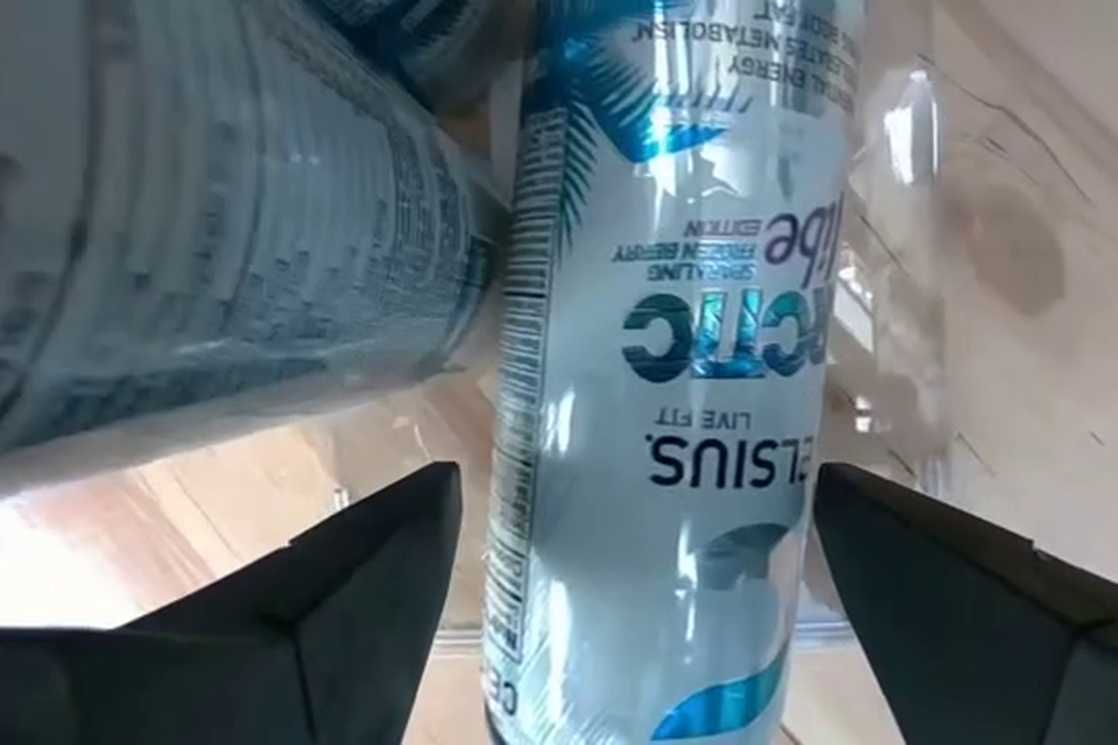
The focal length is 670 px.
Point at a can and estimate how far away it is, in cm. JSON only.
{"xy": [692, 92], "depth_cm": 8.4}
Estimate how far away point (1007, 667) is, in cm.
6.6
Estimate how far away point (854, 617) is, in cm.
9.6
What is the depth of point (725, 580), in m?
0.09
